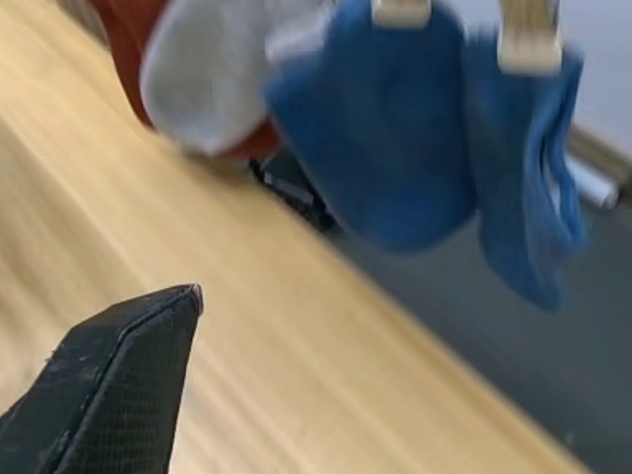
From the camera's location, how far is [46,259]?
43.7 centimetres

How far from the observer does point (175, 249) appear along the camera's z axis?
434 mm

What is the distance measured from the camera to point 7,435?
0.067m

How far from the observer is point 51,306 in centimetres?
41.5

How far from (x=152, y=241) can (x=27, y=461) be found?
385 mm

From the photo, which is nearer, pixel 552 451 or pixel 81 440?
pixel 81 440

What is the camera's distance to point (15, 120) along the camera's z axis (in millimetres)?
534

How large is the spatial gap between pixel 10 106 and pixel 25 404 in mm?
539

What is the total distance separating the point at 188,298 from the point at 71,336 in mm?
24

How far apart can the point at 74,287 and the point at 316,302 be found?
15.4cm

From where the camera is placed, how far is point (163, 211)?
453 millimetres

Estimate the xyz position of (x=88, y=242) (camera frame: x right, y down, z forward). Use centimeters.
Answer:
(-15.0, 0.4, 44.2)

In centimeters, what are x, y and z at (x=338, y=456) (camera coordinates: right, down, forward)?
(1.3, 11.8, 34.7)

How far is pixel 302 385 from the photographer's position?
0.376 meters

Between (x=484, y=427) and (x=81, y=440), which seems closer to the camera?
(x=81, y=440)

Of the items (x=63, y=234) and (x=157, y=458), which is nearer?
(x=157, y=458)

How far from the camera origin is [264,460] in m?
0.351

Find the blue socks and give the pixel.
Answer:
(420, 137)
